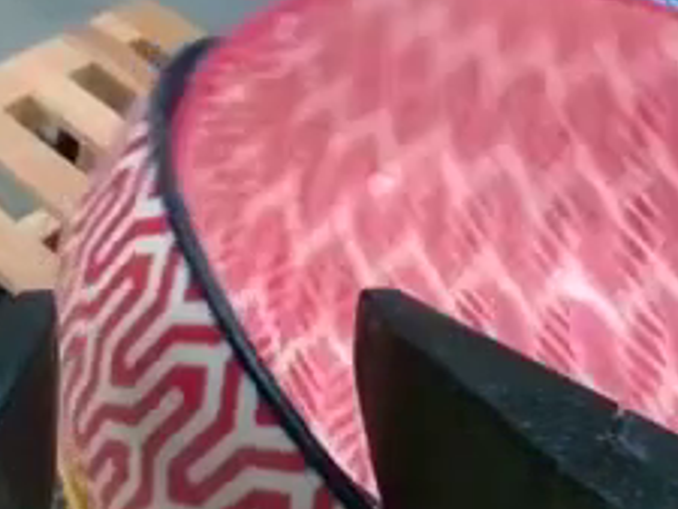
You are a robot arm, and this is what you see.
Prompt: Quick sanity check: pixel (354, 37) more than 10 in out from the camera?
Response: No.

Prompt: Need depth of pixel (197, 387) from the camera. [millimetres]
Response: 109 mm.

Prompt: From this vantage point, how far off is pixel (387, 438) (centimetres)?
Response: 10.0 cm.

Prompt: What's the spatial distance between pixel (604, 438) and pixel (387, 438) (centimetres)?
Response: 2.7 cm.

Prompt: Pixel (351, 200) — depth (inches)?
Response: 6.6 in.

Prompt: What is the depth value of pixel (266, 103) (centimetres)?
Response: 15.2 cm.

